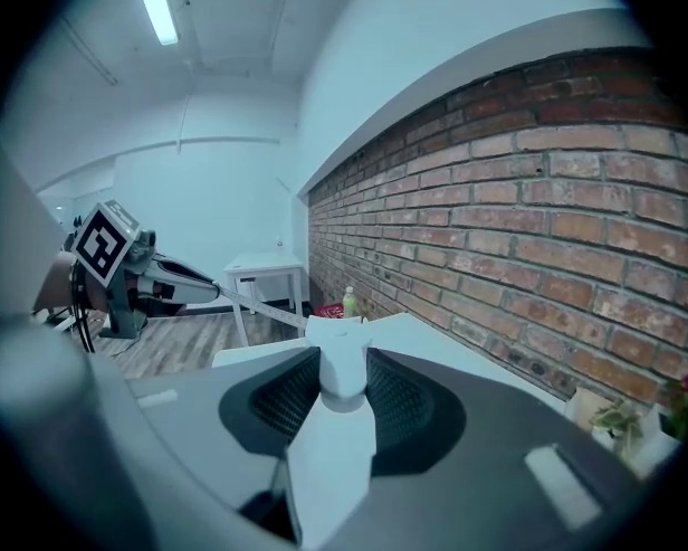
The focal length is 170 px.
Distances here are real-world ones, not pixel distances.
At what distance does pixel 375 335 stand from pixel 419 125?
68.7 centimetres

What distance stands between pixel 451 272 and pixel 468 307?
106mm

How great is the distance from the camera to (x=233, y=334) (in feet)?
5.014

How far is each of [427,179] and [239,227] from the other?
1.935m

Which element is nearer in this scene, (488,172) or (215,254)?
(488,172)

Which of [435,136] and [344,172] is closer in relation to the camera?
[435,136]

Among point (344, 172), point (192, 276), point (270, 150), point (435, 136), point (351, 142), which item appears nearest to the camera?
point (192, 276)

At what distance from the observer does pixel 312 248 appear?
5.912ft

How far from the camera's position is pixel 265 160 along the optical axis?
1.610 meters

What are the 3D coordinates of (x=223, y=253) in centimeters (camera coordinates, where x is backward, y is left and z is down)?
(-171.1, 138.4, -24.6)

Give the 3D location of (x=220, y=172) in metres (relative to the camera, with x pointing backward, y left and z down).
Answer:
(-1.463, 1.388, -1.133)

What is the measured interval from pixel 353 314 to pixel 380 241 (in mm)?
372

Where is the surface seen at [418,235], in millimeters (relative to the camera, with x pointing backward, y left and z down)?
(-513, -241, -130)

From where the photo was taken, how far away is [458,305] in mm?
404

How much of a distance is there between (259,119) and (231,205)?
1097 mm

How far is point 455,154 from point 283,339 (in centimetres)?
178.2

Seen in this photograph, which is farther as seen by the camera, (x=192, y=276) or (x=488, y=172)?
(x=488, y=172)

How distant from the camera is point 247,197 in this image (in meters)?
1.656

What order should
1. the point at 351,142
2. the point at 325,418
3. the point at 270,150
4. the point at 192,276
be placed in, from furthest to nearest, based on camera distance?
1. the point at 270,150
2. the point at 351,142
3. the point at 325,418
4. the point at 192,276

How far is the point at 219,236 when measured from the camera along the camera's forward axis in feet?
5.403

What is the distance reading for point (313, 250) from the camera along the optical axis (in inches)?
69.02

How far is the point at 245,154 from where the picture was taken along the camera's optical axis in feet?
4.941

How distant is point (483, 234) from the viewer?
0.326 metres
